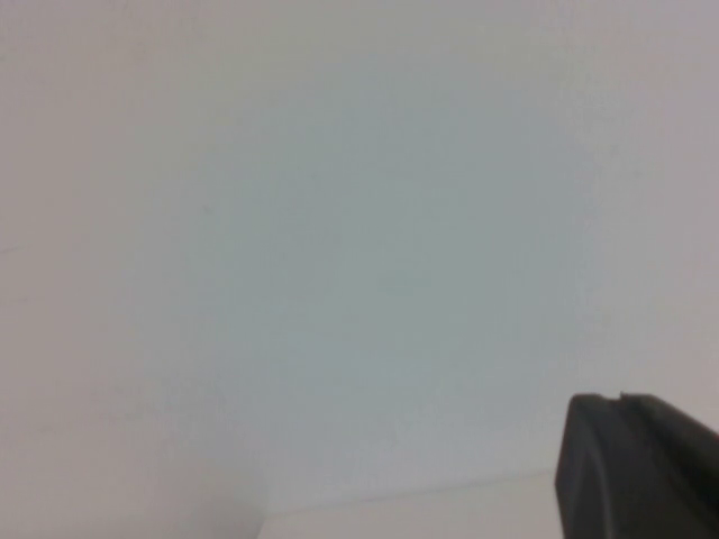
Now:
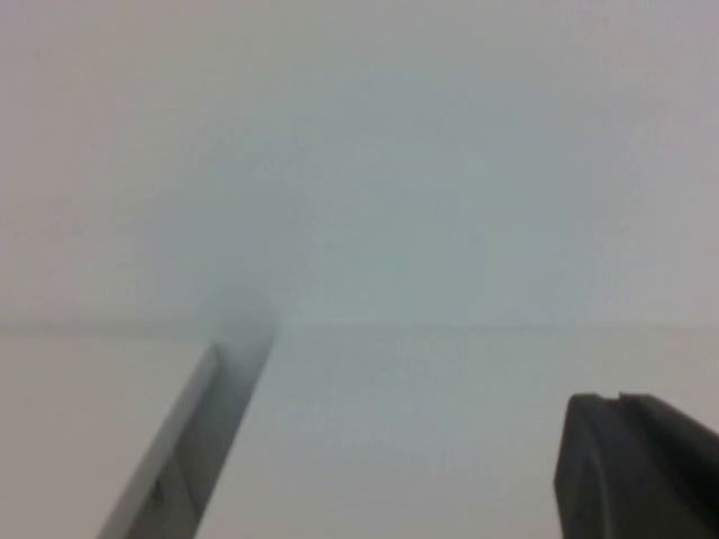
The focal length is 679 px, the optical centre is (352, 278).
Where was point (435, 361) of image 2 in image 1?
[436, 521]
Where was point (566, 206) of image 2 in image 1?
[535, 340]
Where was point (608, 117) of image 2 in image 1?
[552, 251]
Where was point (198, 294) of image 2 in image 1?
[182, 487]
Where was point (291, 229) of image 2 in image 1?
[272, 401]
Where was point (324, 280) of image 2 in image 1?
[310, 452]
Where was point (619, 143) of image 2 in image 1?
[569, 273]
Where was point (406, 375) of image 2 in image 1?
out of view
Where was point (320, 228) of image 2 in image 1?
[301, 396]
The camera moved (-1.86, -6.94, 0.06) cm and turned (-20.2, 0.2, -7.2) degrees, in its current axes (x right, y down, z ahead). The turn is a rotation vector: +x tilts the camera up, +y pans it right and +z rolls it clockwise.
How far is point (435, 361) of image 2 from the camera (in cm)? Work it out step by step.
Match in image 1: (436, 521)
Lens distortion: small
With the camera's turn undone = (436, 521) rotated by (20.2, -0.2, 7.2) degrees = (414, 280)
Disparity in y = 280 - 361 = -81 px
Pixels from centre = 280 - 278 = 2 px
Depth = (focal length · move down - pixels from centre · move ahead) / disparity = (679 · (-6.94) - 2 · 0.06) / (-81) = (-4712.26 - 0.12) / (-81) = -4712.38 / (-81) = 58.2 cm
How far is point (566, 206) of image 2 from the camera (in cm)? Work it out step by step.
Match in image 1: (535, 340)
Lens distortion: small
With the camera's turn undone = (535, 340) rotated by (20.2, -0.2, 7.2) degrees = (543, 120)
Disparity in y = 120 - 206 = -86 px
Pixels from centre = 120 - 278 = -158 px
Depth = (focal length · move down - pixels from centre · move ahead) / disparity = (679 · (-6.94) - (-158) · 0.06) / (-86) = (-4712.26 - (-9.48)) / (-86) = -4702.78 / (-86) = 54.7 cm
